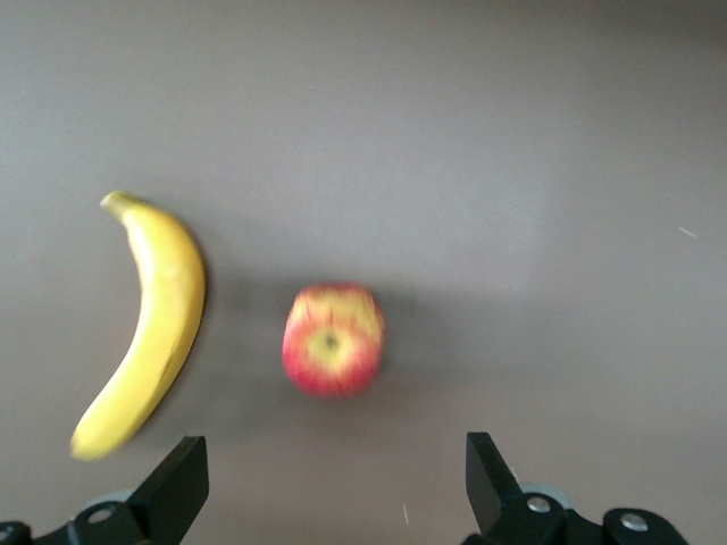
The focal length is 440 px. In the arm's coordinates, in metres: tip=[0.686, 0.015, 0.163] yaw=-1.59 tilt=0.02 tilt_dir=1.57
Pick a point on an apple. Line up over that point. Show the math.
Apple: pixel (334, 326)
Spot straight below the gripper: (355, 357)
Gap right in the image ≈ -0.013 m
Gap up in the image ≈ 0.020 m
Image right, in the arm's axes = (cos(yaw), sin(yaw)) = (cos(-1.59), sin(-1.59)) = (-0.019, -1.000)
Image up, in the arm's axes = (-sin(yaw), cos(yaw)) = (1.000, -0.019)
Move = gap right · image right + gap up · image up = -0.013 · (-0.019, -1.000) + 0.020 · (1.000, -0.019) = (0.020, 0.013) m
Goal = tip + move = (0.686, 0.015) + (0.020, 0.013) = (0.706, 0.028) m
Distance to move = √(0.020² + 0.013²) = 0.024 m
Lined up before the move (within 0.02 m)? 0.024 ≥ 0.02, so no
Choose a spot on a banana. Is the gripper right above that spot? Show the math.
Banana: pixel (165, 252)
Spot straight below the gripper: (355, 357)
Gap right in the image ≈ -0.130 m
Gap up in the image ≈ 0.069 m
Image right, in the arm's axes = (cos(yaw), sin(yaw)) = (cos(-1.59), sin(-1.59)) = (-0.019, -1.000)
Image up, in the arm's axes = (-sin(yaw), cos(yaw)) = (1.000, -0.019)
Move = gap right · image right + gap up · image up = -0.130 · (-0.019, -1.000) + 0.069 · (1.000, -0.019) = (0.071, 0.129) m
Goal = tip + move = (0.686, 0.015) + (0.071, 0.129) = (0.757, 0.144) m
Distance to move = √(0.071² + 0.129²) = 0.147 m
Lined up (within 0.02 m)? 0.147 ≥ 0.02, so no
